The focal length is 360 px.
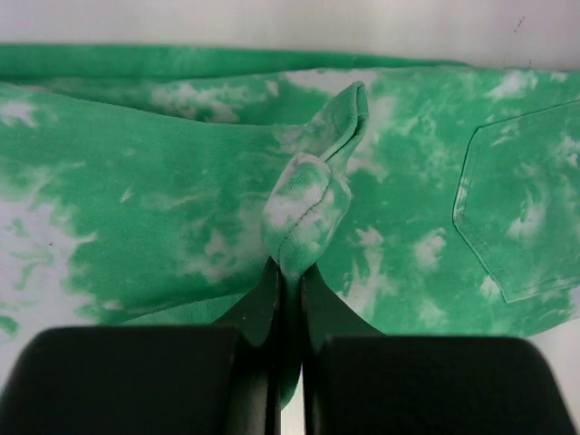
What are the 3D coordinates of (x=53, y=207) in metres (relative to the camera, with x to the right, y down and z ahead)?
(-0.128, -0.006, 0.187)

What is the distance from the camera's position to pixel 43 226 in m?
0.19

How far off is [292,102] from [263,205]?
0.06 m

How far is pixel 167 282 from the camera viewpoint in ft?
0.65

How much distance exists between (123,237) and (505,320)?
0.27m

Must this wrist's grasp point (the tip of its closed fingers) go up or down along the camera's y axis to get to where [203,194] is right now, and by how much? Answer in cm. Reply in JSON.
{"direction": "up", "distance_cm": 3.3}

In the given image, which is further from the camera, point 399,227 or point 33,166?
point 399,227

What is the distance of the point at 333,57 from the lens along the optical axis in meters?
0.23

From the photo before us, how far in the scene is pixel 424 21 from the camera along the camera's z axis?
0.25 meters

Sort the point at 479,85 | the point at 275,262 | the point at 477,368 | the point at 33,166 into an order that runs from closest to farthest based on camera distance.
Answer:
the point at 477,368
the point at 275,262
the point at 33,166
the point at 479,85

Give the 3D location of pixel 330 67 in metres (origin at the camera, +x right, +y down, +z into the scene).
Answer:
(0.023, -0.098, 0.230)

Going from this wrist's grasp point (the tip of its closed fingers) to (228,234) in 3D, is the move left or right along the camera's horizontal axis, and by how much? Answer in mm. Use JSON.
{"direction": "left", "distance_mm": 37}

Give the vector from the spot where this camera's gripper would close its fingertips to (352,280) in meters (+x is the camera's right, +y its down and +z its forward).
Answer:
(0.037, 0.020, 0.073)

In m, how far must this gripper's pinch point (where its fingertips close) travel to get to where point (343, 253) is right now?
0.08

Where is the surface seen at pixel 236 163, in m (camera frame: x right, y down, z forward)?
(-0.033, -0.032, 0.203)

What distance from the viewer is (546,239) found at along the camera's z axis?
26.2 centimetres

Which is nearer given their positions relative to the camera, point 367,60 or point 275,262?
point 275,262

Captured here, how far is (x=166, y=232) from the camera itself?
0.20 m

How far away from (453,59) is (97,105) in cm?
24.2

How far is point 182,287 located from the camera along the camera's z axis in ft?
0.66

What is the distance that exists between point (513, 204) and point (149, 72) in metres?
0.26

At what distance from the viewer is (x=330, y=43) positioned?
23.6 centimetres

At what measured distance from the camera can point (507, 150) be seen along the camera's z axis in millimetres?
257

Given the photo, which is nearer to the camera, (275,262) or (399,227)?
(275,262)

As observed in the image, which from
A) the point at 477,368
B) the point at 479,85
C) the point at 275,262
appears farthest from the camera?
the point at 479,85

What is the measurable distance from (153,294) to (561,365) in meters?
0.38

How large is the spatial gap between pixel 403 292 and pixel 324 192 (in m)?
0.14
